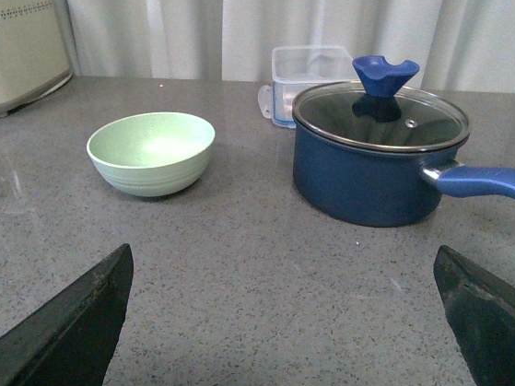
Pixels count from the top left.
The green bowl at (151, 153) lies ahead of the gripper tips, along the gripper axis, by 12.5 inches.
The remaining forward travel before the fingers are even with the dark blue pot at (377, 162) is 7.6 inches.
To line up with the green bowl at (151, 153), the gripper must shift left.
With respect to the fingers, the dark blue pot at (377, 162) is located on the right.
